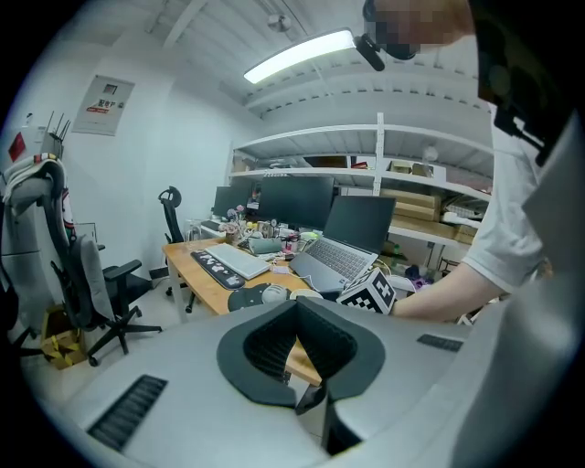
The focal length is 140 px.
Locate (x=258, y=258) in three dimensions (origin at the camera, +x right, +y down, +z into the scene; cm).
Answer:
(-19.3, 14.0, 70.2)

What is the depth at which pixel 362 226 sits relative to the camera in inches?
22.25

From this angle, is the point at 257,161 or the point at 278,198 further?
the point at 257,161

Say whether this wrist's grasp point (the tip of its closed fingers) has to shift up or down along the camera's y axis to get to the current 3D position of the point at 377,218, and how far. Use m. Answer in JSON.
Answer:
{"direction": "up", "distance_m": 0.105}

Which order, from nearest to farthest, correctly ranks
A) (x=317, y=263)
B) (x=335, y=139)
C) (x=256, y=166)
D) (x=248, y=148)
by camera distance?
1. (x=317, y=263)
2. (x=335, y=139)
3. (x=248, y=148)
4. (x=256, y=166)

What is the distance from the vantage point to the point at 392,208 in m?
0.467

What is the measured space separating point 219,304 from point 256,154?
2303 millimetres

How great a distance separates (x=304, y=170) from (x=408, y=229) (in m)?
1.037

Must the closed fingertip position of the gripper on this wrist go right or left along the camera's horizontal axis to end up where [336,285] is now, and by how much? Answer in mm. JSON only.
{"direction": "right", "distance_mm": 142}

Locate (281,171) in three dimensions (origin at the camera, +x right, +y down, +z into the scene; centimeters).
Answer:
(-15.0, -65.0, 141.0)

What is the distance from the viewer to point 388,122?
139.1 cm

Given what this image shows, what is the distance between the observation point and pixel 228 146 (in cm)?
180.1

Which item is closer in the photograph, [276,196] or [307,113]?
[276,196]

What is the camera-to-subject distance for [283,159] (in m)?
2.139

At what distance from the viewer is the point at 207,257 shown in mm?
603

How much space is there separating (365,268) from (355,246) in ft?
0.431

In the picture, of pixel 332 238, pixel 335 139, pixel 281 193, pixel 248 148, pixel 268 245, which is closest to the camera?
pixel 332 238

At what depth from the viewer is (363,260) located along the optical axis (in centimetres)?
48.8

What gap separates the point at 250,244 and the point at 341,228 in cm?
50.8

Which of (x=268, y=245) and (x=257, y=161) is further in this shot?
(x=257, y=161)

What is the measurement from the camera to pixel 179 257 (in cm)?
57.4

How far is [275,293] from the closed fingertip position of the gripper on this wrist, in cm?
33.1

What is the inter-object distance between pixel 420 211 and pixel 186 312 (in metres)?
2.247

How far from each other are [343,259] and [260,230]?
70.3cm

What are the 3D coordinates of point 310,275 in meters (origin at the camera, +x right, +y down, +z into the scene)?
(0.065, 0.188, 0.570)

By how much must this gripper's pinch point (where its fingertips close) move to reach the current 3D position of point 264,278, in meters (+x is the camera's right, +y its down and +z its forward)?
(-0.136, 0.145, 0.449)

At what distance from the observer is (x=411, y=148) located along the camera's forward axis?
1.028 m
